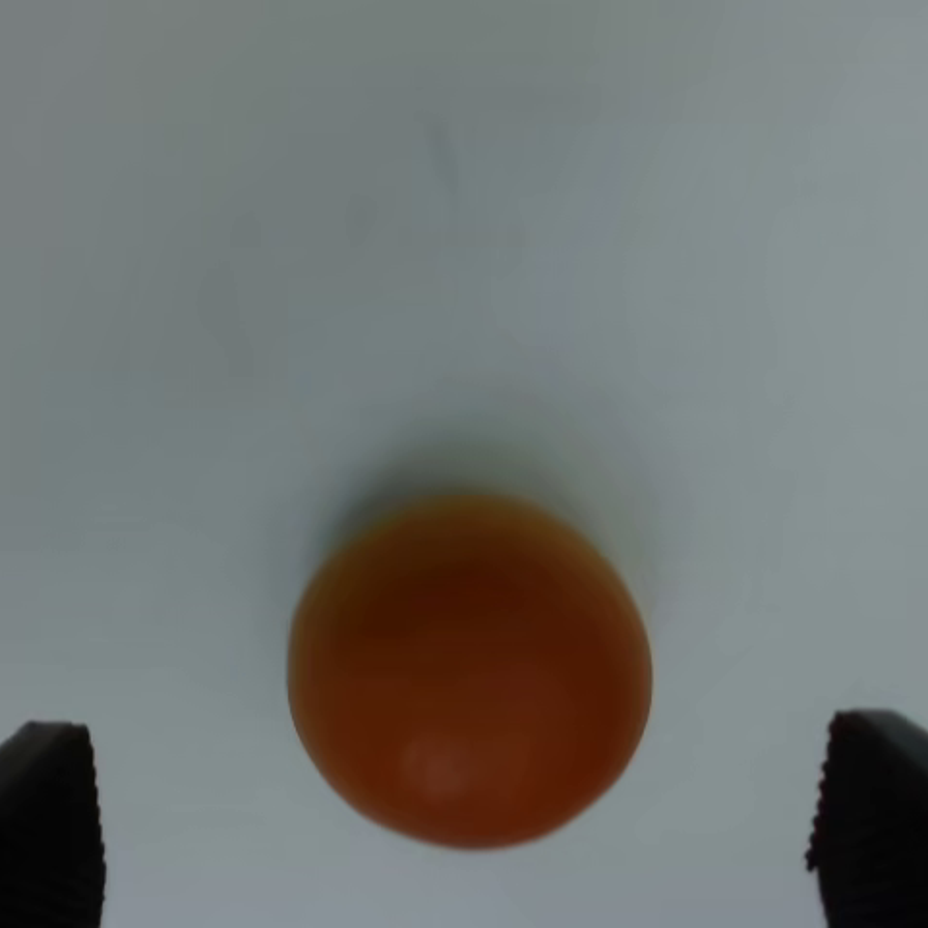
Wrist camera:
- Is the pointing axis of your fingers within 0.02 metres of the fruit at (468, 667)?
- No.
